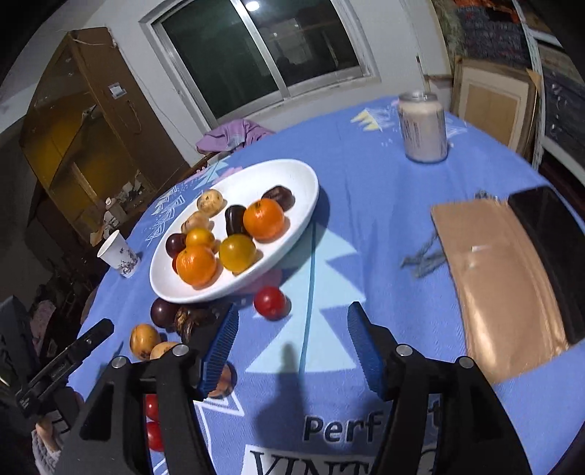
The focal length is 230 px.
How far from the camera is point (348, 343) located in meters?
0.15

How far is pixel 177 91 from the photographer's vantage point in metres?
1.03

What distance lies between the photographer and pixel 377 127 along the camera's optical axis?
14.52 inches

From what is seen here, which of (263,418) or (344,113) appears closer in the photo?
(263,418)

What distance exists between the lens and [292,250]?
0.24 meters

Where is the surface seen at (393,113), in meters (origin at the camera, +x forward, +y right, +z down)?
(0.386, 0.215, -0.293)

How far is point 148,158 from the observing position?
1053mm

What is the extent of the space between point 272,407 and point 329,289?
107 millimetres

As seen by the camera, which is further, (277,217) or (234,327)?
(277,217)

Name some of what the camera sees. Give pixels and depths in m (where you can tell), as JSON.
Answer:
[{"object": "red tomato", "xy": [270, 301], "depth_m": 0.178}, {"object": "dark phone", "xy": [556, 256]}, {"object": "tan pouch", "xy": [501, 285]}, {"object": "white oval plate", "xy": [304, 183], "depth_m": 0.280}, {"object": "drink can", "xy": [423, 126], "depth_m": 0.210}]

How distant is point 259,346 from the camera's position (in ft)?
0.57

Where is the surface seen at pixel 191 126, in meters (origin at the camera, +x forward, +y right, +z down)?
(1.219, -0.678, -0.814)

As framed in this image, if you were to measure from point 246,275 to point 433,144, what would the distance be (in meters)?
0.27

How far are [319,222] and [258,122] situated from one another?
1.28 metres

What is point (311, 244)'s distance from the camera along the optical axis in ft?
0.76

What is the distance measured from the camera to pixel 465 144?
23.2 centimetres

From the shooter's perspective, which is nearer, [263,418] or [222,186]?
[263,418]

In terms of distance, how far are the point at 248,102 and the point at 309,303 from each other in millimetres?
1518
